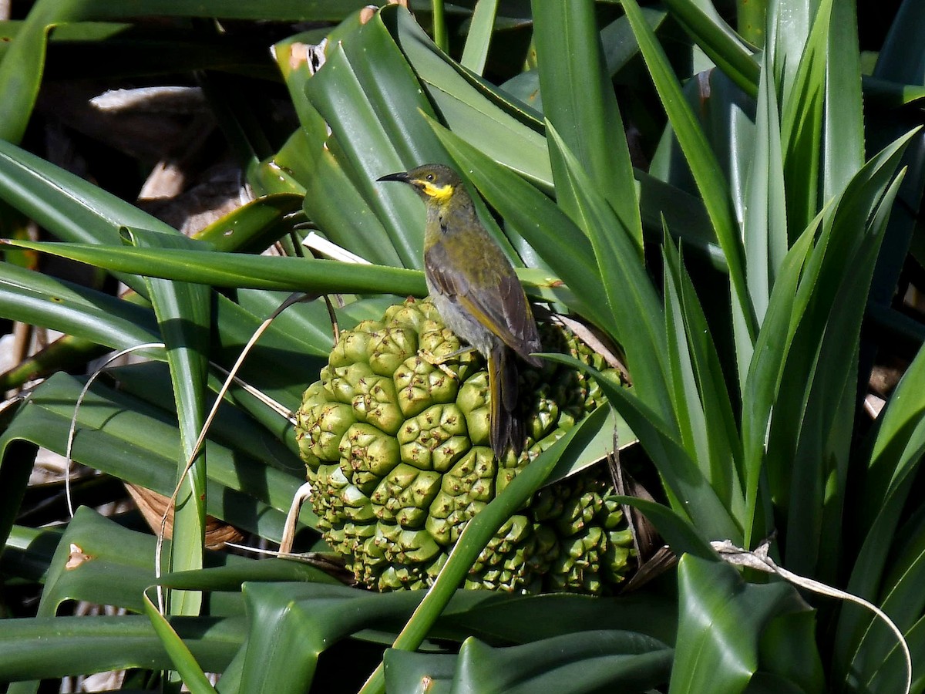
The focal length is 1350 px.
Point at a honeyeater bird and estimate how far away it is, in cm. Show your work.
Pixel: (476, 291)
Endpoints: (429, 163), (521, 447)
Size in pixels = sqrt((521 - 429)^2 + (447 - 163)^2) = 299 px
Physical size ≈ 16.0 cm
Depth = focal length * physical size / size in pixels = 1350 * 16.0 / 299 = 72.2 cm
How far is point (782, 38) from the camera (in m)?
0.681
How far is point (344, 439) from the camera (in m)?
0.651
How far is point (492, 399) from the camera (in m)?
0.645
